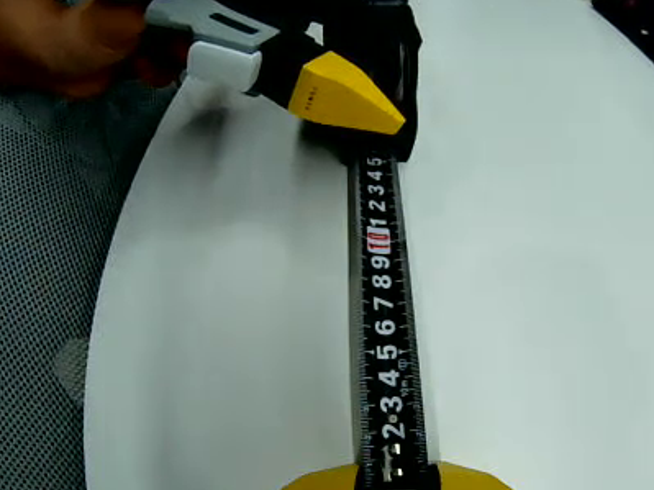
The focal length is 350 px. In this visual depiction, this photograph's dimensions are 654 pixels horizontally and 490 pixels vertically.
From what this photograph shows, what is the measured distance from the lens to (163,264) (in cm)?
18.0

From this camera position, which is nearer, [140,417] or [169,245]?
[140,417]

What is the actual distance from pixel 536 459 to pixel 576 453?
0.019 metres

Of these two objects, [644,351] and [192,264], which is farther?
[192,264]

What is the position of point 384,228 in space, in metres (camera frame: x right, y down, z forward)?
(0.024, -0.007, 0.143)

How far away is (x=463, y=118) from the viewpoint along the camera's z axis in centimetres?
19.2

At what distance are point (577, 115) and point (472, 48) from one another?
101 mm

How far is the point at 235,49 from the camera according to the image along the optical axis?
12.7 cm

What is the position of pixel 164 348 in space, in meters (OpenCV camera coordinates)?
(-0.083, 0.047, 0.155)

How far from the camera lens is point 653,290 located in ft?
0.388

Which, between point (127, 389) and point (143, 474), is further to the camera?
point (127, 389)

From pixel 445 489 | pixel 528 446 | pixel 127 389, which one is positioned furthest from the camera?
pixel 127 389

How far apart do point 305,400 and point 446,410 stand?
0.057 metres

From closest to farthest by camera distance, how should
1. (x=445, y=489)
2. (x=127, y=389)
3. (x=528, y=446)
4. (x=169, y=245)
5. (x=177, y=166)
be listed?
(x=445, y=489) → (x=528, y=446) → (x=127, y=389) → (x=169, y=245) → (x=177, y=166)

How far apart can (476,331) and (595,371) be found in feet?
0.198

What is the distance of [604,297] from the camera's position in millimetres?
124

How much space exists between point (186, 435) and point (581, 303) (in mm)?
192

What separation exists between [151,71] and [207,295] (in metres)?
0.137

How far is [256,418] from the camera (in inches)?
5.14

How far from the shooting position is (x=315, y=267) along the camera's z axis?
0.160m

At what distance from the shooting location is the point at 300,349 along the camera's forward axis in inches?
5.58

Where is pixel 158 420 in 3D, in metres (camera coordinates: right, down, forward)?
(-0.085, 0.078, 0.137)

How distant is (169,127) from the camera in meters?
0.248
